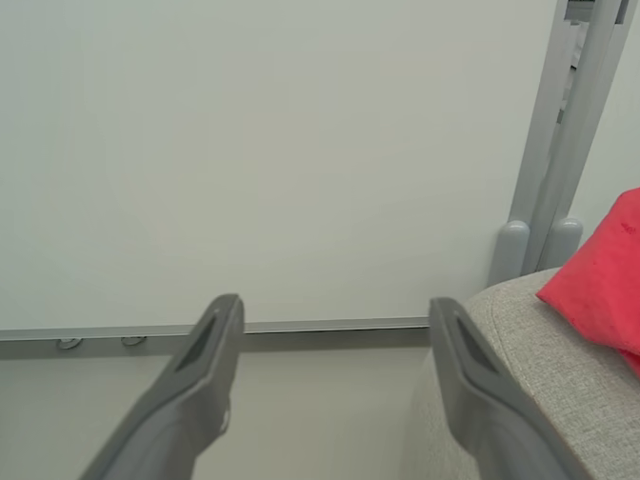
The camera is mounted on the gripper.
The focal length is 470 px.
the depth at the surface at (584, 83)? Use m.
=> The depth is 0.52 m.
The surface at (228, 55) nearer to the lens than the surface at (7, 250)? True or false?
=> True.
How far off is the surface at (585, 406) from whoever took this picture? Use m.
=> 0.23 m or so.
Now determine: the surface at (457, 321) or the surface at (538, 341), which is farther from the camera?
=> It's the surface at (538, 341).
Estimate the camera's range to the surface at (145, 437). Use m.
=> Its depth is about 0.07 m.
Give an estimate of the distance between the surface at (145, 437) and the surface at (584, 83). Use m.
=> Around 0.59 m, point to point.
